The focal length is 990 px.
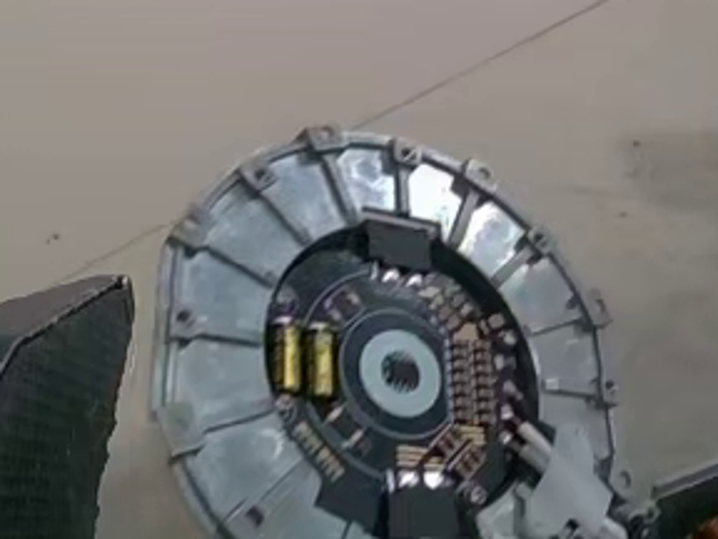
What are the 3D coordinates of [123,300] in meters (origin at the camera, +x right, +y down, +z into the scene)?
(-0.022, 0.003, 0.093)

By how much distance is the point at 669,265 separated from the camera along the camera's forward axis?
22.5cm

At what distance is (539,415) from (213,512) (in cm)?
5.1

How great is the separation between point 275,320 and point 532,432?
0.114 feet

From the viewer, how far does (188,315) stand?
0.094 m

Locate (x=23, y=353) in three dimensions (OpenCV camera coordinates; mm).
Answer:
(-25, 6, 74)

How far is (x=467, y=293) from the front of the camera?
128 mm

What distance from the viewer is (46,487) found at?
7.8cm

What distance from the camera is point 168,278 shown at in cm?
9.7

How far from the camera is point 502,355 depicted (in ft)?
0.411

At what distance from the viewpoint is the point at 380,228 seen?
12.3 centimetres

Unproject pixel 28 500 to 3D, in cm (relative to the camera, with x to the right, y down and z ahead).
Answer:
(-2.5, 1.7, 7.4)

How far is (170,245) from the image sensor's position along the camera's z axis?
0.328 ft

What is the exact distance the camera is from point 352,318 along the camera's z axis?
0.117 meters
